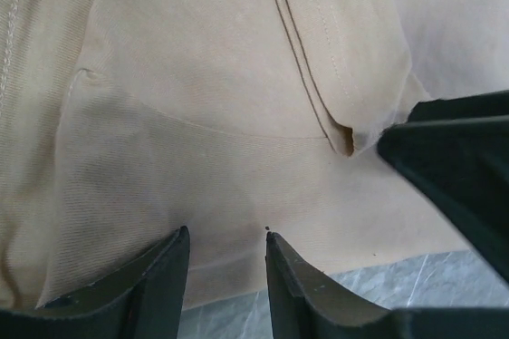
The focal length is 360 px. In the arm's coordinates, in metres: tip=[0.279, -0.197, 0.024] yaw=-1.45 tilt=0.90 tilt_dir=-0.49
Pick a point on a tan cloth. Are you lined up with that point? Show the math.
Tan cloth: pixel (211, 103)
Where the gripper would land if lowered vertically: (210, 231)
Gap right in the image ≈ 0.002 m
Gap up in the image ≈ 0.056 m
Image right, in the arm's axes = (cos(yaw), sin(yaw)) = (cos(-1.45), sin(-1.45)) = (0.121, -0.993)
Image up, in the arm's axes = (-sin(yaw), cos(yaw)) = (0.993, 0.121)
Move = gap right · image right + gap up · image up = 0.002 · (0.121, -0.993) + 0.056 · (0.993, 0.121) = (0.056, 0.005) m
Target = tip + move = (0.279, -0.197) + (0.056, 0.005) = (0.335, -0.192) m
Length of the move = √(0.056² + 0.005²) = 0.056 m
Lined up (within 0.02 m)? 0.056 ≥ 0.02, so no
